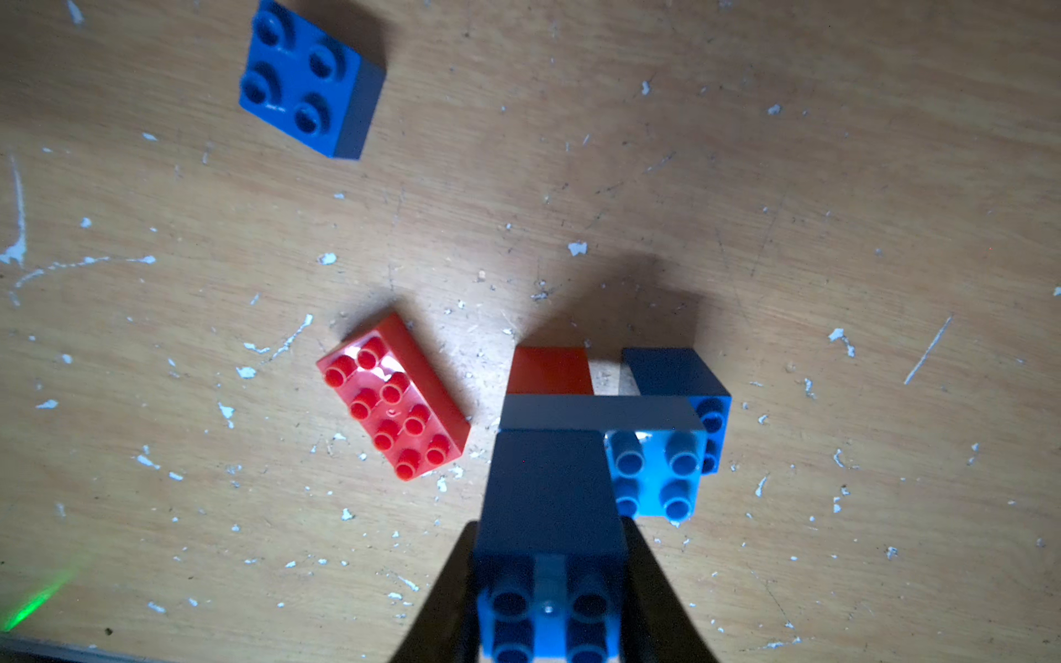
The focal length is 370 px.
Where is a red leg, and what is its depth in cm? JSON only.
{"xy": [551, 371], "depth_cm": 14.5}
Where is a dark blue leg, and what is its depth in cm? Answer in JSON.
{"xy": [670, 374], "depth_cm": 14.4}
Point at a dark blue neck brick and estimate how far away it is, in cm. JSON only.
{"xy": [548, 498], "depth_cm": 8.1}
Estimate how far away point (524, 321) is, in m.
0.16
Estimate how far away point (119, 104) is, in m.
0.14
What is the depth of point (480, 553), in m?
0.07
